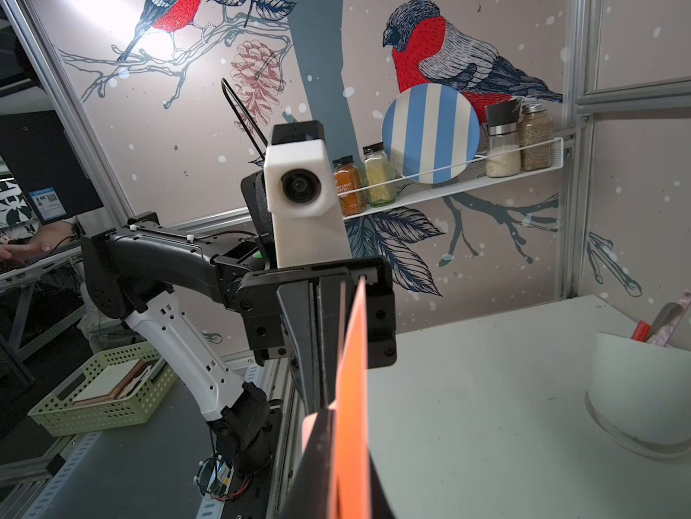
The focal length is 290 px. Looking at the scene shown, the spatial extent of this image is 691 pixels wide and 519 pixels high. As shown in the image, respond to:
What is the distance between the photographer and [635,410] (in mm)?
404

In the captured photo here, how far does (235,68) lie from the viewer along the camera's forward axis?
1.926 feet

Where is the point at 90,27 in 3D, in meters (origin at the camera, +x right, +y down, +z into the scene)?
(-0.489, -0.415, 0.534)

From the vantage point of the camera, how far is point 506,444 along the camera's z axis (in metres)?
0.469

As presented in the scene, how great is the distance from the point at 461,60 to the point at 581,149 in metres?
0.317

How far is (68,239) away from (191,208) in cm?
36.7

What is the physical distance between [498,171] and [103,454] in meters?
0.998

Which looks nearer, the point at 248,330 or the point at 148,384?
the point at 248,330

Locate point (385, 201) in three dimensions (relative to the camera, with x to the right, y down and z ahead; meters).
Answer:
(0.080, -0.110, 0.597)

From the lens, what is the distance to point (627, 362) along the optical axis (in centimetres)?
38.7

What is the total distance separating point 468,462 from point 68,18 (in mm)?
1015

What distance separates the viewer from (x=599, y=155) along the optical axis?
0.633 meters

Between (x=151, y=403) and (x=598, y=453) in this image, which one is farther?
(x=151, y=403)

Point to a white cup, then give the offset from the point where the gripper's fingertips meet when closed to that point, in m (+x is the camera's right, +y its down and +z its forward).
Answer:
(645, 390), offset (0.381, 0.104, 0.288)

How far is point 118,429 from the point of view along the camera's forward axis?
0.661 m

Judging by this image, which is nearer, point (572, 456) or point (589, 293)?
point (572, 456)

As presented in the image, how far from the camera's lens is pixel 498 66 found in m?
0.609

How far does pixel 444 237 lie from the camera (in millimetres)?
739
